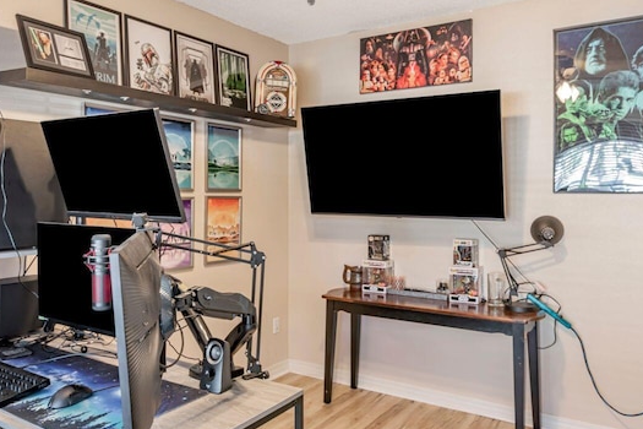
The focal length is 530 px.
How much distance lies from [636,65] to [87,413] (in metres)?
3.11

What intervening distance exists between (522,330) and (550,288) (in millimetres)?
470

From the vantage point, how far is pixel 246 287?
3.83 metres

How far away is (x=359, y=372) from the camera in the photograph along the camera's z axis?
3.90 metres

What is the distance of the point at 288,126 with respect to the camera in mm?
3878

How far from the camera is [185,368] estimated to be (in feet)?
6.43

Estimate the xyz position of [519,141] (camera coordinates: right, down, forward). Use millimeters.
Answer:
(1206, -445, 3298)

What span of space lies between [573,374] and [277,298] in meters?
2.03

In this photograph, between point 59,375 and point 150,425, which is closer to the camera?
point 150,425

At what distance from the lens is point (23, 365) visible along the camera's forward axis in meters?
1.89

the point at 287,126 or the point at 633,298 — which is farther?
the point at 287,126

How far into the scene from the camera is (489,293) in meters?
3.31

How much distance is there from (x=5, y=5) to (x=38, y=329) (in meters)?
1.47

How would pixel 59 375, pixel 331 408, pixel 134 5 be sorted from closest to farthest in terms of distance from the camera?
1. pixel 59 375
2. pixel 134 5
3. pixel 331 408

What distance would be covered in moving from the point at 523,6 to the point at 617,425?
248 centimetres

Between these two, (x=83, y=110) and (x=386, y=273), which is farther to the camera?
(x=386, y=273)

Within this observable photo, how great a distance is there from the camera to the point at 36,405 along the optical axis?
1.56 m

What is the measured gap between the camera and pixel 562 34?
10.3 ft

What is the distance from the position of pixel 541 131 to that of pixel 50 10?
2.77 metres

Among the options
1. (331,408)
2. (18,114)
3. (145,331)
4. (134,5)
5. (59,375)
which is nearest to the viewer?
(145,331)

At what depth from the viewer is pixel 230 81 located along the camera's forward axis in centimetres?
360

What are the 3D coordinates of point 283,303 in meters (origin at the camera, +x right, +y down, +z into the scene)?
(-0.30, 0.69, 4.16)

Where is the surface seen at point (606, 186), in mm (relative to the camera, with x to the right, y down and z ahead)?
(1598, -156, 3067)
